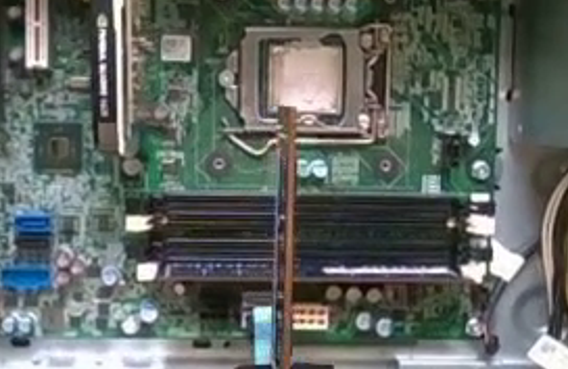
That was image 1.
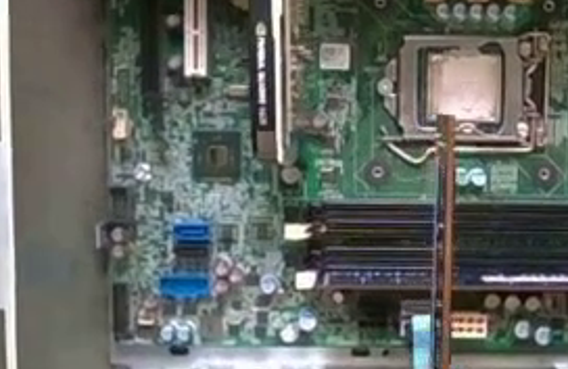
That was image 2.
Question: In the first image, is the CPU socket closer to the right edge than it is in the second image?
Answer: no

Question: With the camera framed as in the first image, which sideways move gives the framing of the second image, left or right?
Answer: left

